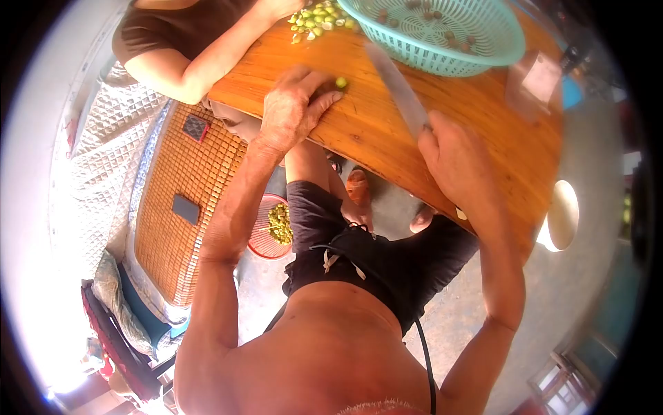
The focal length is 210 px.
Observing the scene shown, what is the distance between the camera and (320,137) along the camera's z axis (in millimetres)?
293

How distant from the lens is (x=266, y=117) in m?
0.262

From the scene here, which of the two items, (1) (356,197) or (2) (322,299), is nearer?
(2) (322,299)

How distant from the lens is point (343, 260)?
47.2 cm

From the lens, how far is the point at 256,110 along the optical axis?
319 millimetres

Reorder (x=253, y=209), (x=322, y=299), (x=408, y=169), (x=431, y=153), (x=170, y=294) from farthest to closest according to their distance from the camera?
(x=170, y=294) > (x=322, y=299) > (x=253, y=209) > (x=408, y=169) > (x=431, y=153)

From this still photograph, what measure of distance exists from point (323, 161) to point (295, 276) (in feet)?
1.038

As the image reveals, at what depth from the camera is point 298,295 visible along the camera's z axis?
420 millimetres

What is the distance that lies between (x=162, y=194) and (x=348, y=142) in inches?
33.42

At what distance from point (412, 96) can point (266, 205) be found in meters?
0.846

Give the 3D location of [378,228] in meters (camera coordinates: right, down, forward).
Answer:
(0.240, 0.062, 0.902)

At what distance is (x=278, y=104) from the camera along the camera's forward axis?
0.242 meters

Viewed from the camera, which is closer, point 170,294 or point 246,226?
point 246,226

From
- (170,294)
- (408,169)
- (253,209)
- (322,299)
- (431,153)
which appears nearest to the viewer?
(431,153)

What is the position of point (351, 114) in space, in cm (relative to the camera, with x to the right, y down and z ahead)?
(4.1, -14.4, 28.0)

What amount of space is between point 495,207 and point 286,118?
267mm

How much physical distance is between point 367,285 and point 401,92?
36.5 cm

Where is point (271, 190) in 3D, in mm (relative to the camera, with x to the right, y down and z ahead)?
(-263, -122, 1052)

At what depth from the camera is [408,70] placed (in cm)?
25.2

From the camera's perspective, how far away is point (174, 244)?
27.74 inches

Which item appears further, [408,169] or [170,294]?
[170,294]

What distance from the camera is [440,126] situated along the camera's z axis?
0.188 meters

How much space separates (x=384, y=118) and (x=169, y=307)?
114.5 centimetres
